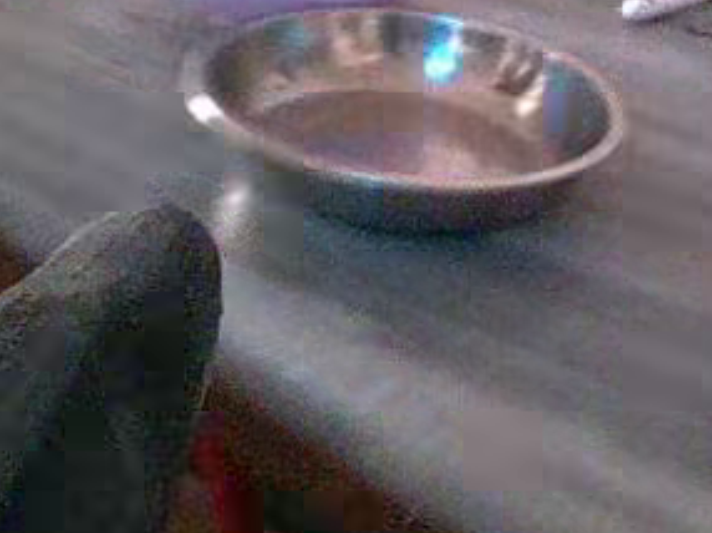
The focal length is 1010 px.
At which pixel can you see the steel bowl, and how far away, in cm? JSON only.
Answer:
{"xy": [402, 113], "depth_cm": 33.4}

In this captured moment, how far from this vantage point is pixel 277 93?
1.099 ft

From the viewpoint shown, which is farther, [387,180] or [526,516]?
[387,180]

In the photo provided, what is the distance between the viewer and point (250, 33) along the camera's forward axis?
338 millimetres

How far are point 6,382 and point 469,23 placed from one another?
30.4cm

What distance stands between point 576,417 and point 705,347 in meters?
0.05

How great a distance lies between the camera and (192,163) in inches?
12.55

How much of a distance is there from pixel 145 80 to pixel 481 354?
184 millimetres

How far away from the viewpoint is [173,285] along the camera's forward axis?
90 mm

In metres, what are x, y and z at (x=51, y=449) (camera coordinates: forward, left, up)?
(0.068, 0.019, -0.012)

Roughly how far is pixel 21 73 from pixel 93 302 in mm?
317

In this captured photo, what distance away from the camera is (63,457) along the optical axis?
0.07 m

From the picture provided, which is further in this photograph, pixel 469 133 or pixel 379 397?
pixel 469 133

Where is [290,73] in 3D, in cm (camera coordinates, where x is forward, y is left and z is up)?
(34.2, 2.2, 6.6)

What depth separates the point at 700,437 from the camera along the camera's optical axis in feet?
0.74

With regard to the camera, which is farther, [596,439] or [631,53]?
[631,53]

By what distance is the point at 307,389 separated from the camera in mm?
236

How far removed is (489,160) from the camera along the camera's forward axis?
312 mm
